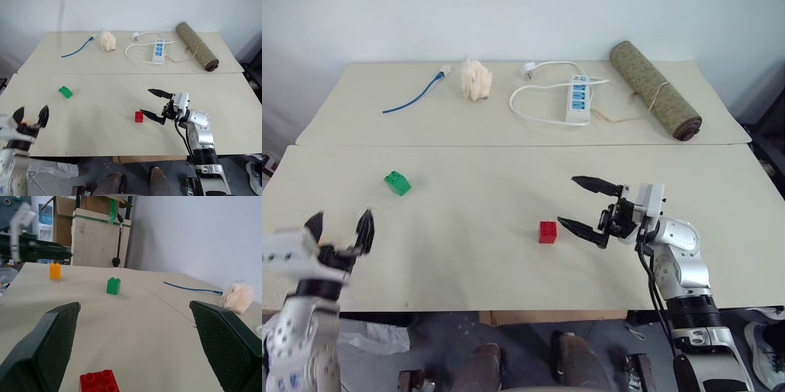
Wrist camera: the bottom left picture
the yellow-orange cube near x=54, y=271 observed depth:
505 mm
closer to camera (the spot at x=174, y=319 vs the spot at x=96, y=226):
The spot at x=174, y=319
the spot at x=72, y=322 depth estimate:
90 mm
the spot at x=25, y=247 camera distance:
298 mm
estimated depth of the spot at x=210, y=308:
83 mm
the spot at x=244, y=289 z-depth:
478 mm
viewer distance to the spot at x=55, y=265:
505 mm
